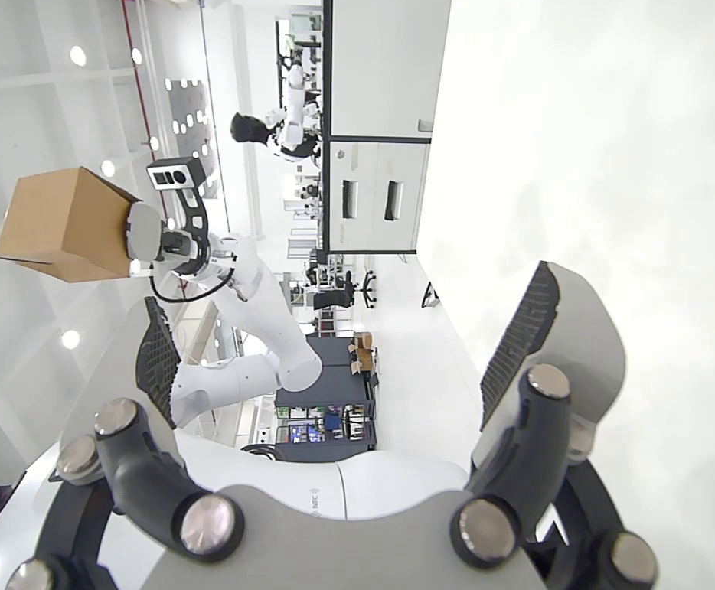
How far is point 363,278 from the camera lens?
527.5cm

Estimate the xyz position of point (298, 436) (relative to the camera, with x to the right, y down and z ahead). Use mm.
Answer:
(-834, 1890, 4963)

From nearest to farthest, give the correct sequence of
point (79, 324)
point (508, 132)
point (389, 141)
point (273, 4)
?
point (508, 132) < point (389, 141) < point (79, 324) < point (273, 4)

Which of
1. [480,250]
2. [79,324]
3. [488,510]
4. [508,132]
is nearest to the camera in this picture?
[488,510]

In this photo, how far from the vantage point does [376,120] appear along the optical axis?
910mm

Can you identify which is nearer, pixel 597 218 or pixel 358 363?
pixel 597 218

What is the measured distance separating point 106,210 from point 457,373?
94.39 inches

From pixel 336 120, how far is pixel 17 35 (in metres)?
5.319

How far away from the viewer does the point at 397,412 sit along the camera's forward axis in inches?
156.75

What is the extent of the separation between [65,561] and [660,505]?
0.339 metres

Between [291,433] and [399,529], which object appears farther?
[291,433]

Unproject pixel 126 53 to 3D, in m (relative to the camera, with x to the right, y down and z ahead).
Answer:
(-3.813, -3.938, 5.572)

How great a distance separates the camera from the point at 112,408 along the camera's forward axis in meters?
0.084

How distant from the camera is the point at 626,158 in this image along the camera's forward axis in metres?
0.273

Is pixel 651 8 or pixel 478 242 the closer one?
pixel 651 8

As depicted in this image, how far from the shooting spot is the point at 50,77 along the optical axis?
4114 mm

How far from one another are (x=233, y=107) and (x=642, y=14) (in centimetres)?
714.1

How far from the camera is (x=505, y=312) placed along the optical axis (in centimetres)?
47.1

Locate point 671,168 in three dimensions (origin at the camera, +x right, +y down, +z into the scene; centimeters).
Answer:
(21.3, -8.5, 23.4)

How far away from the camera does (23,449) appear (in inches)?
152.70

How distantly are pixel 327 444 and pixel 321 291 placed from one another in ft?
6.934

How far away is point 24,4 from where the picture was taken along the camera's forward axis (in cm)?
368.3

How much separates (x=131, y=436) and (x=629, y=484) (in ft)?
1.138
